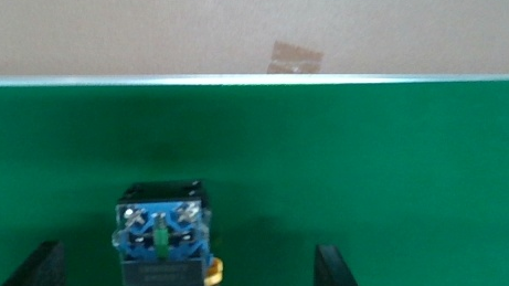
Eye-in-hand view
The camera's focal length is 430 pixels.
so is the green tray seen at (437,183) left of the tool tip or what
No
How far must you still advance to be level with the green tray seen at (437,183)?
2.3 centimeters
